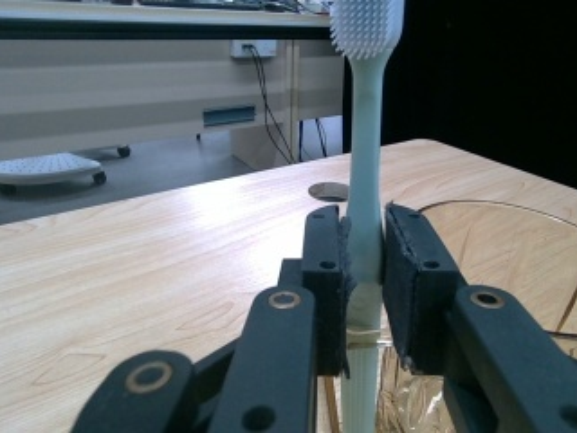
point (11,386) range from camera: 20.0 cm.
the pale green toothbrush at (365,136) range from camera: 9.4 cm.
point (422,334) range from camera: 7.7 cm.
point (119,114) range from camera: 133.3 cm.
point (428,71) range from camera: 142.7 cm.
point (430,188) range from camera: 41.3 cm.
